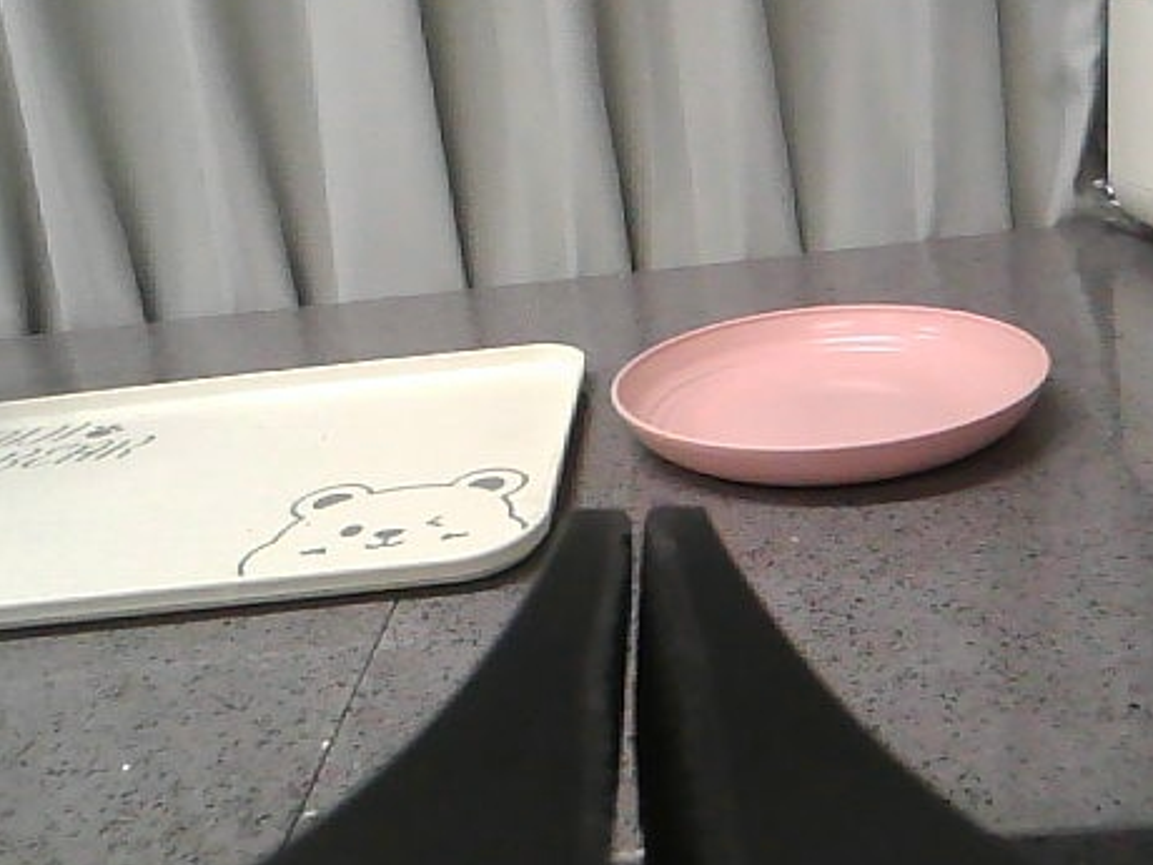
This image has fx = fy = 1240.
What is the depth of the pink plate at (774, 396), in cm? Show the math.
Real span ~ 19.0 cm
Endpoints: (612, 396), (1036, 396)
Span in pixels = 1036 - 612 = 424 px
Distance from the camera = focal length * real span / span in pixels = 1240 * 19.0 / 424 = 55.6 cm
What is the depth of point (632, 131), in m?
0.934
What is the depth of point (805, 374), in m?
0.630
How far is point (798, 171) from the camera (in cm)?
93.5
